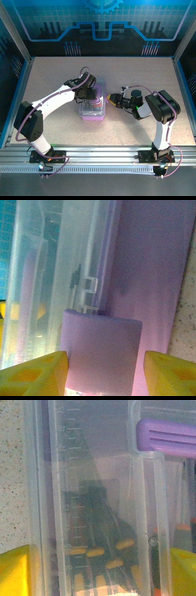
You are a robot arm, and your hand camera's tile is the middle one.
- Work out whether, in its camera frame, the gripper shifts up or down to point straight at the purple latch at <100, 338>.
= up
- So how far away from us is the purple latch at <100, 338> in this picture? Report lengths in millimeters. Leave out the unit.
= 90
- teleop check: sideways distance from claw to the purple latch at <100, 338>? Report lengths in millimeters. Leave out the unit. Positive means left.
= 3
